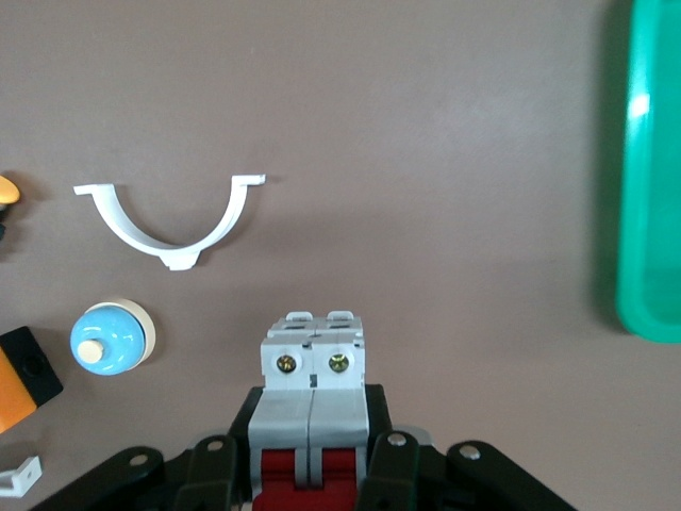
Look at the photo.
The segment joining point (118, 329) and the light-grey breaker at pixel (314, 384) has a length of 26.0 centimeters.
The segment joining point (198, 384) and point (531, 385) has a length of 29.1 centimeters.
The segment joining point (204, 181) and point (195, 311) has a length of 11.2 centimeters.
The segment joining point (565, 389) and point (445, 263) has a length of 14.9 centimeters.
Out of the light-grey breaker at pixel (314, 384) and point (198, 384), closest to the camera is the light-grey breaker at pixel (314, 384).
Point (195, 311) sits 35.8 centimeters from the camera.
